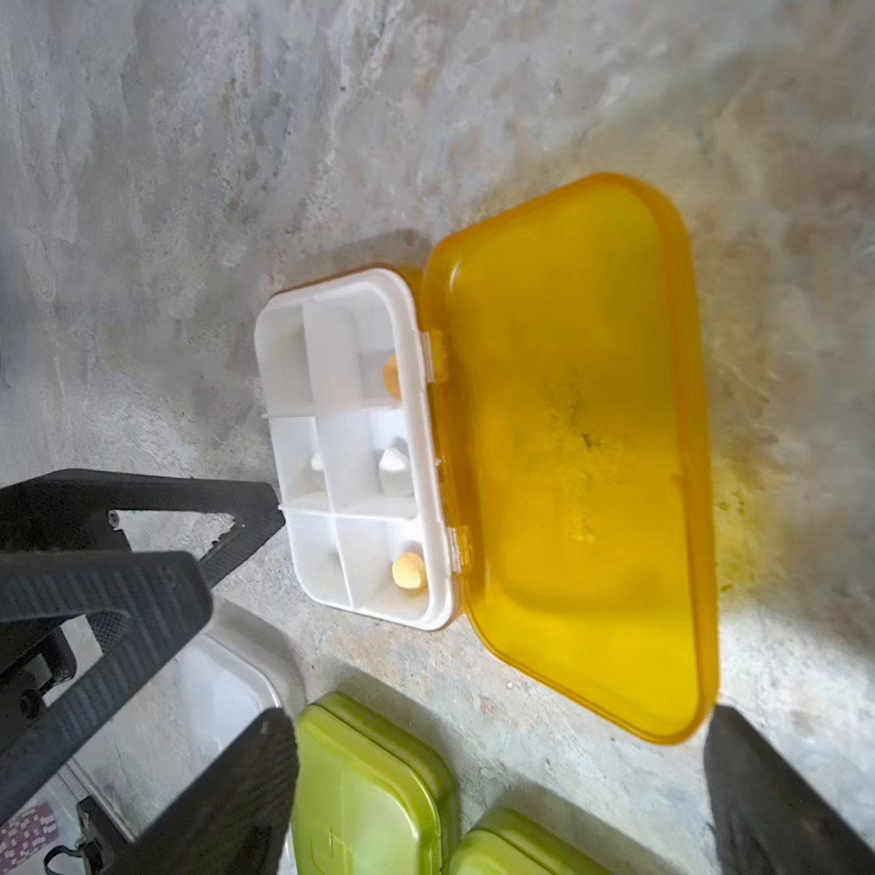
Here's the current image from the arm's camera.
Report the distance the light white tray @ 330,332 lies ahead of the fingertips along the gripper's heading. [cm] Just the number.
10.1
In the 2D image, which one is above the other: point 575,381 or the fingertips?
point 575,381
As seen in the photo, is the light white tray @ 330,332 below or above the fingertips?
above
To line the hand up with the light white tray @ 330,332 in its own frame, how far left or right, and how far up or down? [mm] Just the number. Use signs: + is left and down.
52, -36
